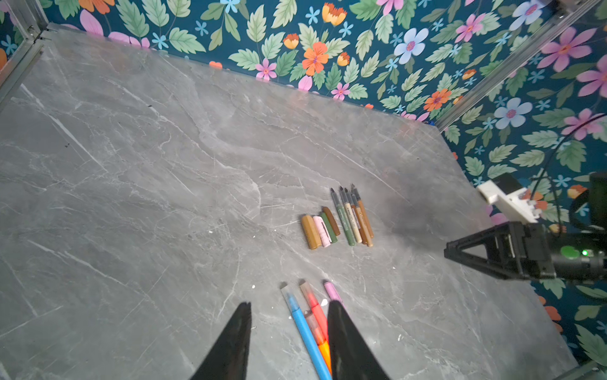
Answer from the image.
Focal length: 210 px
Taking depth into account, pixel (416, 198) and pixel (472, 189) are twenty-nine centimetres apart.
Between pixel (456, 173) and pixel (513, 341), the one that lies farther from the camera is pixel (456, 173).
The scene depth at pixel (472, 189) is seventy centimetres.
Taking depth into account, pixel (513, 341) and pixel (462, 47) are seventy-one centimetres apart.
Pixel (374, 176) and pixel (63, 325) sit about fifty-nine centimetres from each other.
The distance from the camera to pixel (416, 198) comes out to fifty-seven centimetres.
From where the picture was taken, pixel (462, 47) is about sixty-two centimetres away.
Pixel (63, 325) is at a depth of twenty-four centimetres.
